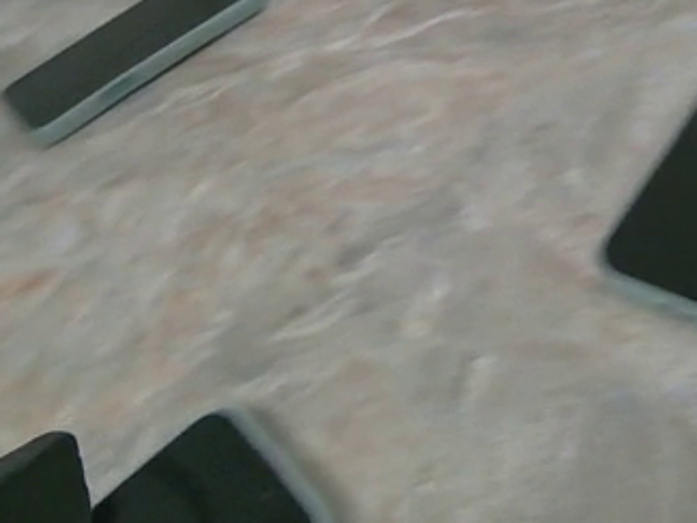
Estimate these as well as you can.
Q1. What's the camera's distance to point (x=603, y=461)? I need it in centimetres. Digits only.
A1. 24.3

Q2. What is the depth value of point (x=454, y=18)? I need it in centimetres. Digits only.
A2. 41.8

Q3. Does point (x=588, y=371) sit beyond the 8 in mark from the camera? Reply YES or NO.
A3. YES.

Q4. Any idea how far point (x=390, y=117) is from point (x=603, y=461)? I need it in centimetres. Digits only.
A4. 19.5

